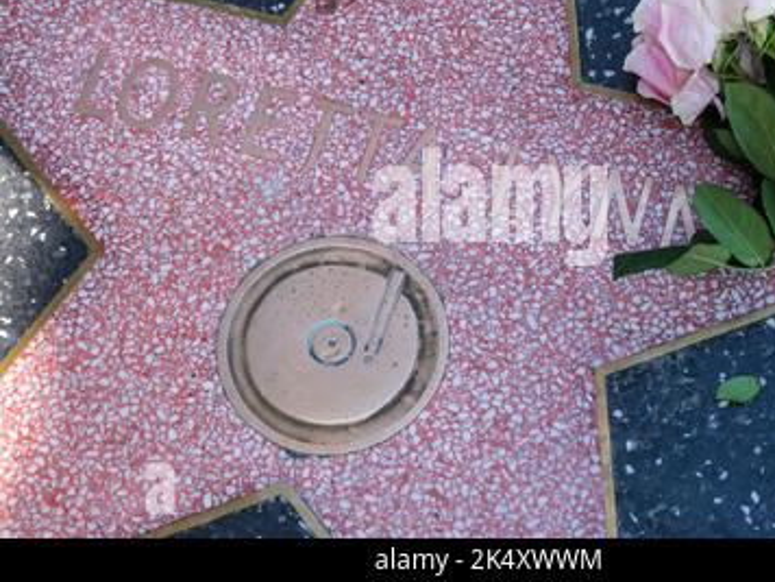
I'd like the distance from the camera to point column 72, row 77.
Roughly 125.9 centimeters
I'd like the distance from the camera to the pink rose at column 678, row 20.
Roughly 115.6 centimeters
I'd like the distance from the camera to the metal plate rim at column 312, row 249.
Roughly 123.1 centimeters
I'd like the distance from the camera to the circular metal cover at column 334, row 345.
Roughly 121.5 centimeters
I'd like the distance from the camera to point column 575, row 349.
Roughly 122.0 centimeters
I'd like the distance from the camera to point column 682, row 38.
Roughly 115.4 centimeters
